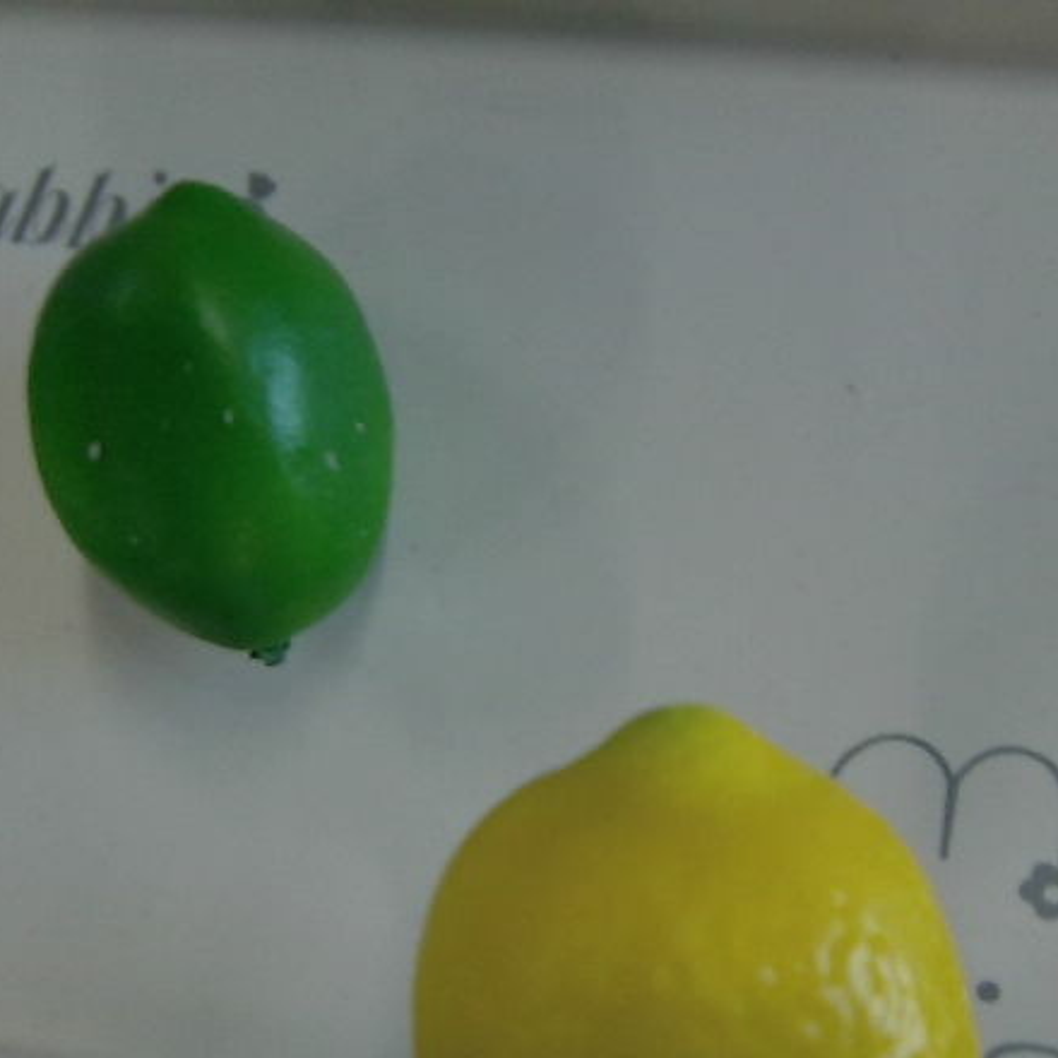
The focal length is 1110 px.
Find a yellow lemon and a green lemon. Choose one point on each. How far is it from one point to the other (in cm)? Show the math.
Yellow lemon: at (696, 950), depth ~ 12.6 cm
Green lemon: at (210, 414), depth ~ 15.7 cm
Offset across the image ~ 9.3 cm
Depth offset = 15.7 - 12.6 = 3.1 cm
Straight-line distance = sqrt(offset across the image**2 + depth offset**2) = sqrt(9.3**2 + 3.1**2) = 9.8 cm
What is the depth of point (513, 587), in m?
0.201
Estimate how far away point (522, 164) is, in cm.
19.5
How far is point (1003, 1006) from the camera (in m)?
0.194
